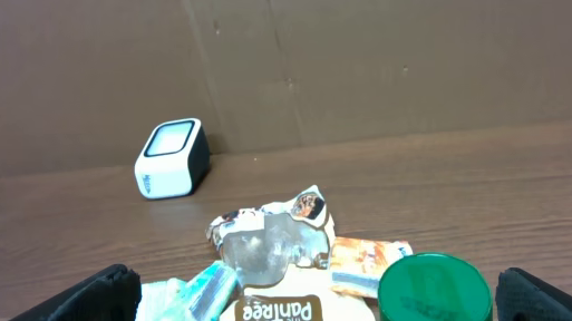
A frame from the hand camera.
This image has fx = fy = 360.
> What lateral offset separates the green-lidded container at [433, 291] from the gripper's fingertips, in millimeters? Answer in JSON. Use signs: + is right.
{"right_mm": 64}
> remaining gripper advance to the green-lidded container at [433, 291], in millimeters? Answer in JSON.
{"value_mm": 89}
